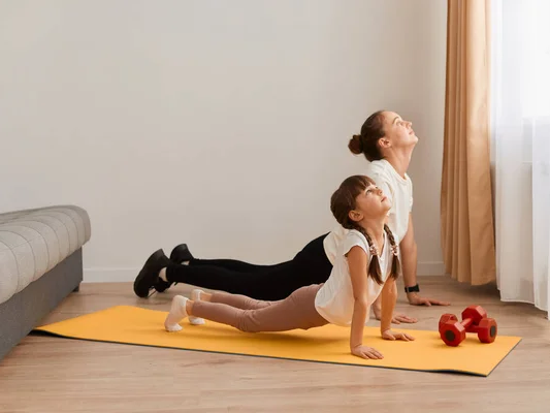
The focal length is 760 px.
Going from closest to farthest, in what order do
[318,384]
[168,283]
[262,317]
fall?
[318,384] < [262,317] < [168,283]

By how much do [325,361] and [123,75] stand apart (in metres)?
2.05

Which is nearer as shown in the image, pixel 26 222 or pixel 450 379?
pixel 450 379

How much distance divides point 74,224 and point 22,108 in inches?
35.7

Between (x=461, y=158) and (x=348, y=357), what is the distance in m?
1.40

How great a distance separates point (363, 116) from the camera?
3.88 meters

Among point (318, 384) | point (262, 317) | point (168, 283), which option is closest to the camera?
point (318, 384)

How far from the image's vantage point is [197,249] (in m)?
3.85

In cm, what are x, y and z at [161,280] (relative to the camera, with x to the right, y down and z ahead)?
(-51, 33, 339)

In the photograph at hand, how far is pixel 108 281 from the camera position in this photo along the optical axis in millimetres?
3804

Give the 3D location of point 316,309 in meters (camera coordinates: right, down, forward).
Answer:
(0.13, 0.32, 2.40)

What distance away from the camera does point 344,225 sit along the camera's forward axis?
7.79 feet

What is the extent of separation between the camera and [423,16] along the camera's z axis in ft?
12.6

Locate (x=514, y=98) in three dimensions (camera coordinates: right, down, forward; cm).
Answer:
(93, -42, 294)

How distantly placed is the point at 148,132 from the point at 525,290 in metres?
1.94

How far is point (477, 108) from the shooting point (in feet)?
10.7

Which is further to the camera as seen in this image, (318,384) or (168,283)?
(168,283)

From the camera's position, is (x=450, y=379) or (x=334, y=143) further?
(x=334, y=143)

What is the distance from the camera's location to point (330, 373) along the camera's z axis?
7.15 ft

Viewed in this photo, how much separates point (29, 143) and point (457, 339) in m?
2.35

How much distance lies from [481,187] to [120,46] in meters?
1.86

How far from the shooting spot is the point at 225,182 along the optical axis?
12.6 ft

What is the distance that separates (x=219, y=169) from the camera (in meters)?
3.84
